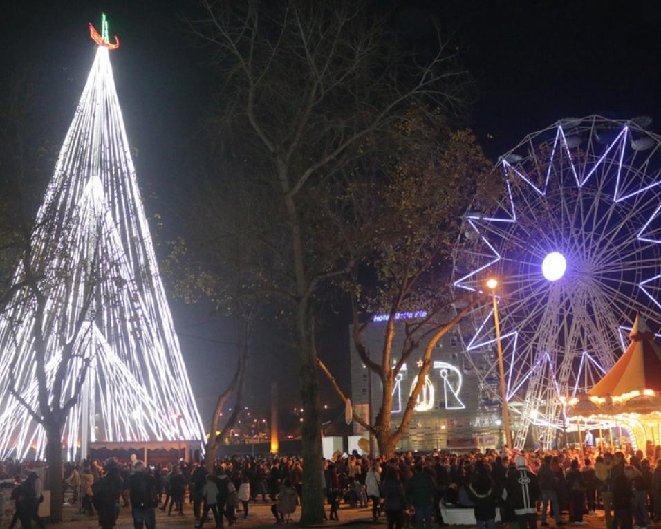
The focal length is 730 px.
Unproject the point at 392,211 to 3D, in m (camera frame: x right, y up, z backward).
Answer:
(1.87, 1.61, -22.16)

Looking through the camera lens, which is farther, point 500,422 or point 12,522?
point 500,422

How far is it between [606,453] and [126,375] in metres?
20.6

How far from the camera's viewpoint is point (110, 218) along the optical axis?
2534 cm

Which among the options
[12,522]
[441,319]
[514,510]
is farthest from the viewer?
[441,319]

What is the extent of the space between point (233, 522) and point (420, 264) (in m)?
10.0

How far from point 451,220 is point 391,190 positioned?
8.11 feet

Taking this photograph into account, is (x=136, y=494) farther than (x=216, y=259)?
No

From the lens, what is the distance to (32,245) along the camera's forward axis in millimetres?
21047

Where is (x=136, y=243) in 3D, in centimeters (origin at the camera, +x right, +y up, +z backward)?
(-709, 78, -2681)

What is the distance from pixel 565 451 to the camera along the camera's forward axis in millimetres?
26156

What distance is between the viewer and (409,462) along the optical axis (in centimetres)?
2280

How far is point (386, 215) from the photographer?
71.6ft

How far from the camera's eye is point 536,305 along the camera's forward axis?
3325 cm

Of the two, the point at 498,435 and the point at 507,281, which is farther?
the point at 498,435

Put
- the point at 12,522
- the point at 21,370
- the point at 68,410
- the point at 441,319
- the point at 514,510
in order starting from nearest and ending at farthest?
the point at 514,510 < the point at 12,522 < the point at 68,410 < the point at 21,370 < the point at 441,319

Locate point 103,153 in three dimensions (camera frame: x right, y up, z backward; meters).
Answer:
(-8.49, 4.13, -27.42)

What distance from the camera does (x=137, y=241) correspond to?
25.2 m

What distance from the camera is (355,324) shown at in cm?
2486

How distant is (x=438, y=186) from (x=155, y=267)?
9676mm

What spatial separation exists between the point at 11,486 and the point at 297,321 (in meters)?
10.3

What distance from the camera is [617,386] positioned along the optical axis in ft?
74.8

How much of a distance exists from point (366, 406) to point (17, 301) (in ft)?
197
